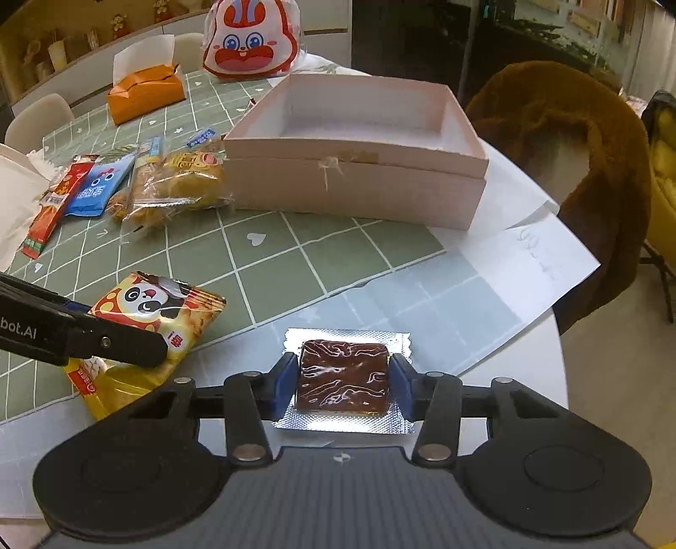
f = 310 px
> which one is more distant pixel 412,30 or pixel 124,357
pixel 412,30
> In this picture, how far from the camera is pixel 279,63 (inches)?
approximately 19.9 inches
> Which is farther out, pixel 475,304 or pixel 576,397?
pixel 576,397
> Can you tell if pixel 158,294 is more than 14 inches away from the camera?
no
